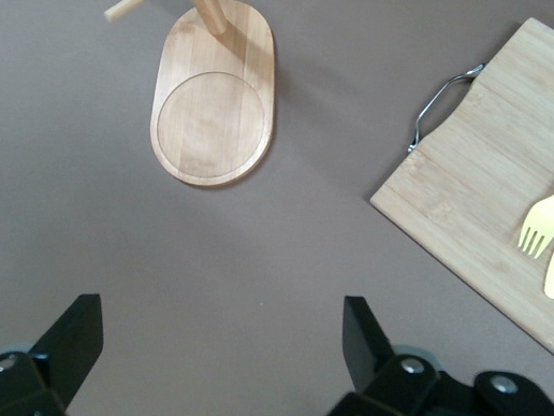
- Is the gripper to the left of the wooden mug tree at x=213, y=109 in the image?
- no
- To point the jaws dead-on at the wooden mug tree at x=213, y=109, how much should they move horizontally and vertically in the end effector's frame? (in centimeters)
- 3 cm left, 9 cm up
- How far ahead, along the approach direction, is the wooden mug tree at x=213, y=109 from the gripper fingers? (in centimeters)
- about 30 cm
